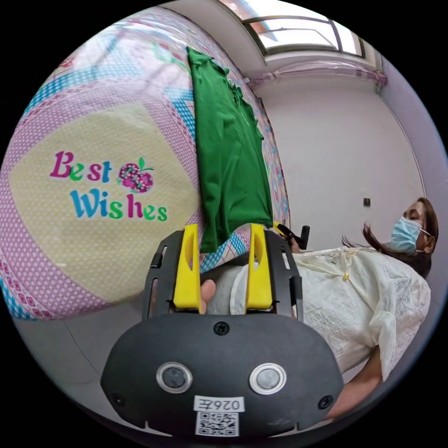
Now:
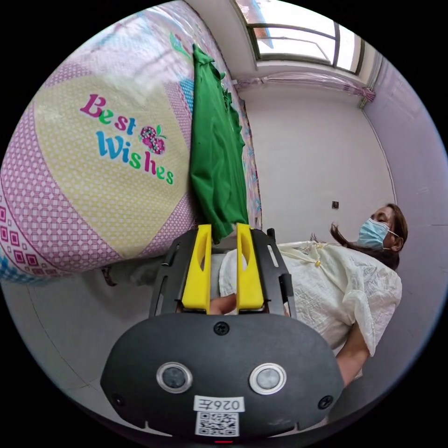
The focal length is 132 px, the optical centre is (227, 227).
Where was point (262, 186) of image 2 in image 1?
[289, 186]
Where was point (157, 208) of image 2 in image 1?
[149, 253]
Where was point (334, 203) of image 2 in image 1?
[365, 200]
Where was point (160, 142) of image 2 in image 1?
[145, 176]
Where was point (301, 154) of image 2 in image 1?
[327, 149]
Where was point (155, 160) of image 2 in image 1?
[141, 200]
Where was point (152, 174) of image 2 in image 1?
[138, 218]
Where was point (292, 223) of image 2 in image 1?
[322, 225]
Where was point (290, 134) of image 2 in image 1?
[312, 127]
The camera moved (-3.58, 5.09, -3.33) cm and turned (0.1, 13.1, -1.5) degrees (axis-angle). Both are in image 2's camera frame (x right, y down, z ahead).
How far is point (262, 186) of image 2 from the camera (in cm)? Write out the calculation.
In image 1: (289, 186)
Lens distortion: too large to triangulate
Estimated depth: about 167.1 cm
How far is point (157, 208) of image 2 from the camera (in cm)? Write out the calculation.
In image 1: (149, 253)
Lens distortion: too large to triangulate
Estimated depth: about 14.6 cm
